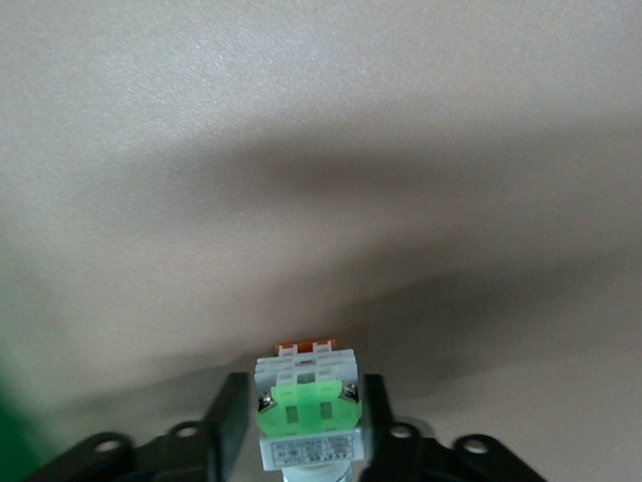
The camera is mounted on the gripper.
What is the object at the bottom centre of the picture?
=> It looks like a small electrical switch part with a grey and green body, held between two black gripper fingers.
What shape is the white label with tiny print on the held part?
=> Rectangular
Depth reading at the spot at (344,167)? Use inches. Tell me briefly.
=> The spot at (344,167) sits about 5.6 in away.
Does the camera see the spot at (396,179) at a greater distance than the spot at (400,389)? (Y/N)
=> N
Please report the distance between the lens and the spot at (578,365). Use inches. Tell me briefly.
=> Around 6.8 in.
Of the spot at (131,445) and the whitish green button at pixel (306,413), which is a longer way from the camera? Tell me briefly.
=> The whitish green button at pixel (306,413).
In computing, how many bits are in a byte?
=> Eight bits
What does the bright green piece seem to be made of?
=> Plastic
